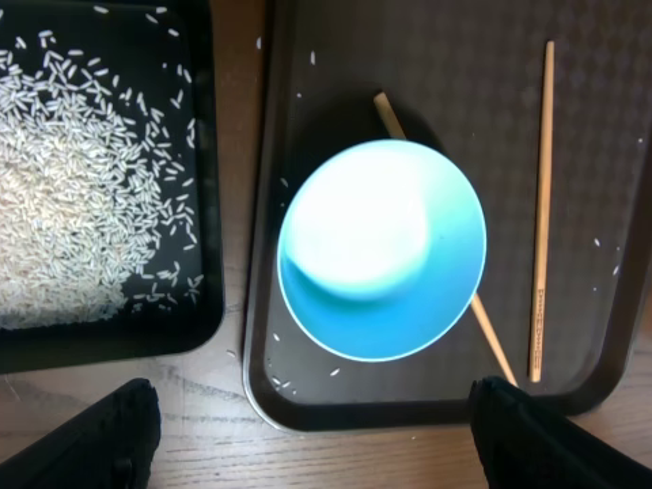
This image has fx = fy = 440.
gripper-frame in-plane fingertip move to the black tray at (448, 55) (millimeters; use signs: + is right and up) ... [85, 58]
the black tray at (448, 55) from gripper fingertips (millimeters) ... 248
